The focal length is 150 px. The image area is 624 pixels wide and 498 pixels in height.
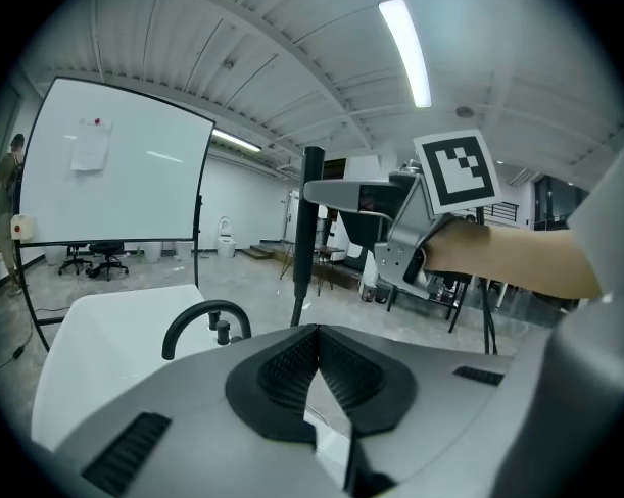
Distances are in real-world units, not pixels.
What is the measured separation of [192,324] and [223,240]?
372.9 centimetres

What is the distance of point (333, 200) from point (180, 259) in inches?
155.84

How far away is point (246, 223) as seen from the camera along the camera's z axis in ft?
14.947

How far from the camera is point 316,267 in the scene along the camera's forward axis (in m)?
3.412

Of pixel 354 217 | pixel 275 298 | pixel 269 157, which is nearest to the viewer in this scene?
pixel 354 217

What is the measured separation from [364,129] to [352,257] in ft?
8.347

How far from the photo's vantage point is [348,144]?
2859 millimetres

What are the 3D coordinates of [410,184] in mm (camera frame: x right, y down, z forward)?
(84, -56, 113)

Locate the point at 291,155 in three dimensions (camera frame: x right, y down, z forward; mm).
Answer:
(-556, -2526, 3768)

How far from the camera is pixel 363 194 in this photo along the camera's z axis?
0.142 meters

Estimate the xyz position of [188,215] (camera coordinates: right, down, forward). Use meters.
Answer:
(-0.887, -0.238, 0.924)

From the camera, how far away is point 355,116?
6.308 feet

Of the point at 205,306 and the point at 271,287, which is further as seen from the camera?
the point at 271,287

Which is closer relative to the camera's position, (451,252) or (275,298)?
(451,252)

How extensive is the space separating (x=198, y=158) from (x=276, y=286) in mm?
2166

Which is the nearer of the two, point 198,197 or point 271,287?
point 198,197

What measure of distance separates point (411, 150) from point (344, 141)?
4.390 feet

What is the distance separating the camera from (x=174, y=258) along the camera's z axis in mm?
2739

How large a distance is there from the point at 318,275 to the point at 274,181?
354.3 centimetres

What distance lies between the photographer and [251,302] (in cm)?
192.2

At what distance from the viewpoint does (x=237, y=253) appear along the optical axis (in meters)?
4.347

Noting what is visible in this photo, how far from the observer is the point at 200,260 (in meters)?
3.115

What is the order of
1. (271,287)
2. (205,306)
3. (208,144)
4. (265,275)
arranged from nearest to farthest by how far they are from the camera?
(205,306)
(208,144)
(271,287)
(265,275)
